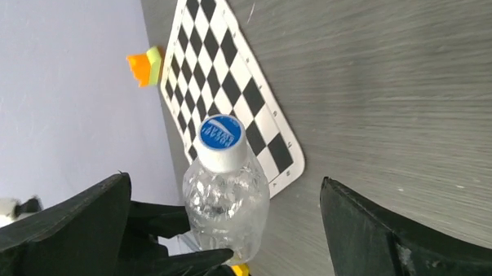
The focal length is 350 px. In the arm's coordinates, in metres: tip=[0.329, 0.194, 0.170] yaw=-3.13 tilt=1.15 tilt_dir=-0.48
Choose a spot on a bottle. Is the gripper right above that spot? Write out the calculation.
Bottle: at (214, 207)
Where the gripper would land: (451, 122)
Error right in the picture ≈ -0.099 m
Error up in the picture ≈ -0.089 m
Picture right, in the arm's axes = (cos(yaw), sin(yaw)) = (cos(-3.13), sin(-3.13)) = (-1.000, -0.012)
Picture up, in the arm's axes = (-sin(yaw), cos(yaw)) = (0.012, -1.000)
Move = error right × picture right + error up × picture up = -0.099 × (-1.000, -0.012) + (-0.089) × (0.012, -1.000) = (0.098, 0.090) m
Goal = tip + move = (0.329, 0.194) + (0.098, 0.090) = (0.427, 0.284) m
Distance to move = √(0.098² + 0.090²) = 0.133 m
Lined up (within 0.02 m)? 0.133 ≥ 0.02, so no
